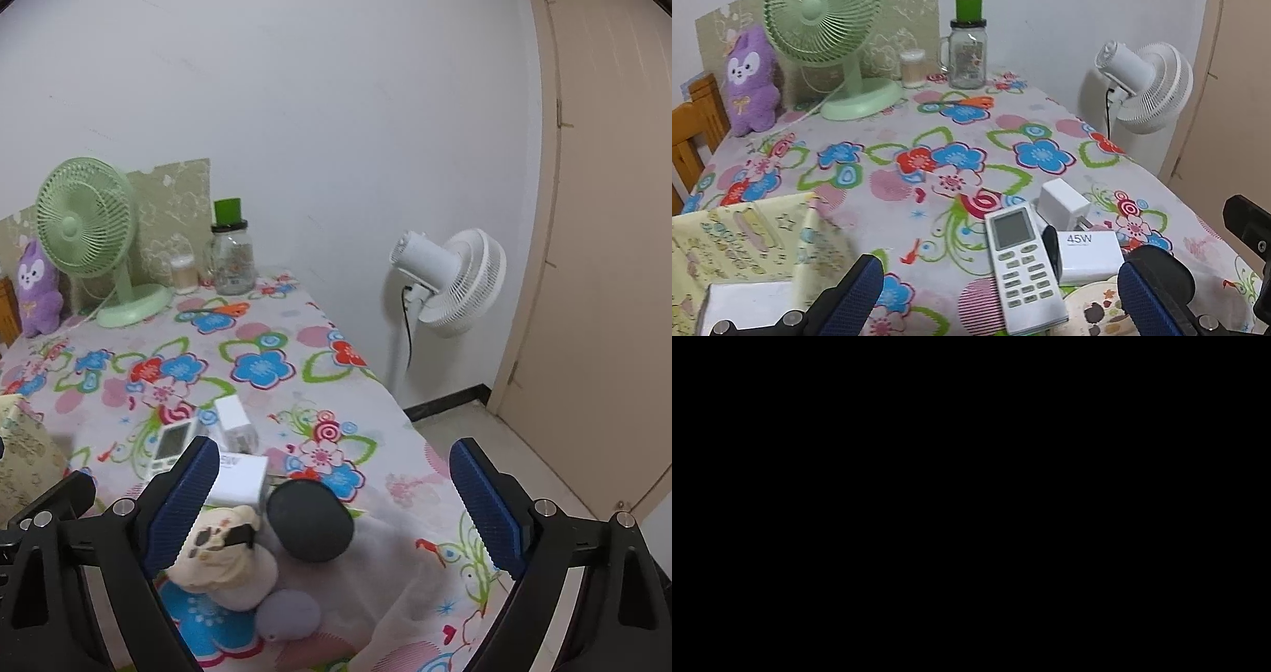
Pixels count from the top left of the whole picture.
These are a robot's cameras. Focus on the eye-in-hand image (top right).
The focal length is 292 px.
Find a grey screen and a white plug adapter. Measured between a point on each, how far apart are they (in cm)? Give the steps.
Grey screen: pixel (1012, 228), depth ~ 25.0 cm
White plug adapter: pixel (1063, 204), depth ~ 25.9 cm
Difference in the image plane ~ 5.0 cm
Depth difference = 25.9 - 25.0 = 0.9 cm
Straight-line distance = sqrt(difference in the image plane**2 + depth difference**2) = sqrt(5.0**2 + 0.9**2) = 5.1 cm
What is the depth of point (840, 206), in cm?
29.1
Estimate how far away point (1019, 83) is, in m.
0.609
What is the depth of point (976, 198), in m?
0.312
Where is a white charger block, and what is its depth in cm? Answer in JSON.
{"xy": [1091, 256], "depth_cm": 22.4}
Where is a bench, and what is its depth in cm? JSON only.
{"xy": [949, 128], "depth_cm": 43.5}
